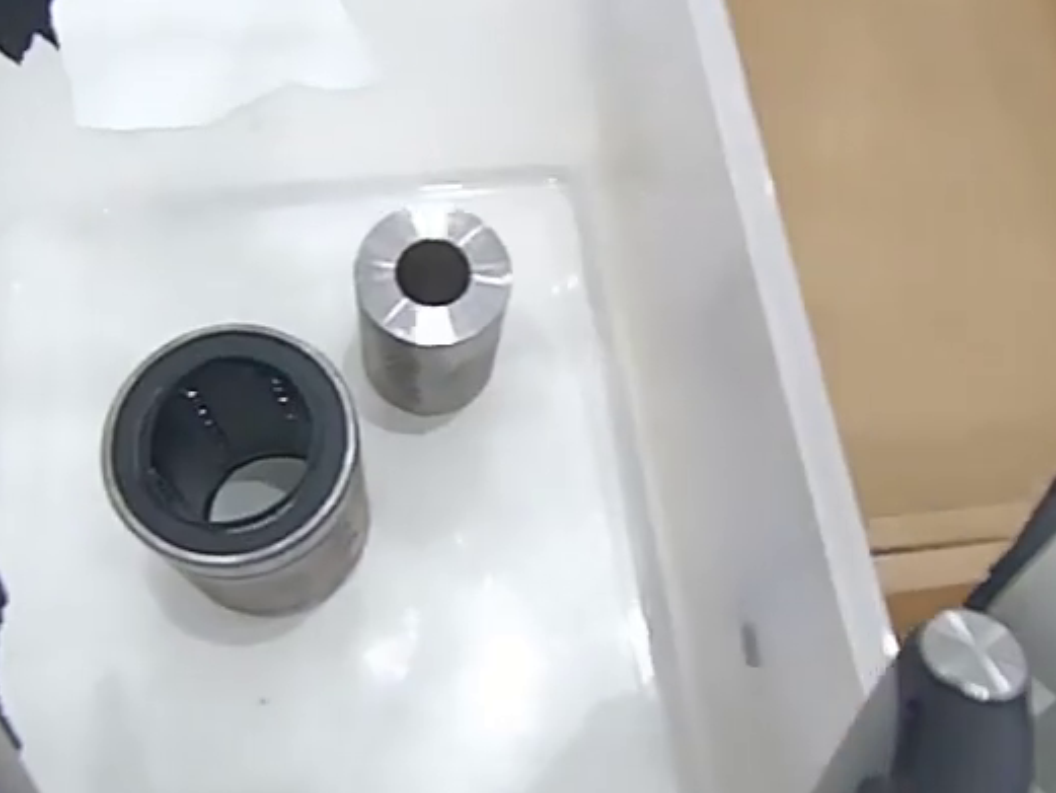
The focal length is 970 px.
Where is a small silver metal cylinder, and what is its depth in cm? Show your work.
Location: (426, 276)
Edge pixels: (359, 310), (505, 310)
Span in pixels = 505 - 359 = 146 px
True span ~ 3.4 cm
Depth = focal length * true span / span in pixels = 970 * 3.4 / 146 = 22.6 cm
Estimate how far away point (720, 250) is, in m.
0.202
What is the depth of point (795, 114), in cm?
31.2
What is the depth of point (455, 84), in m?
0.259
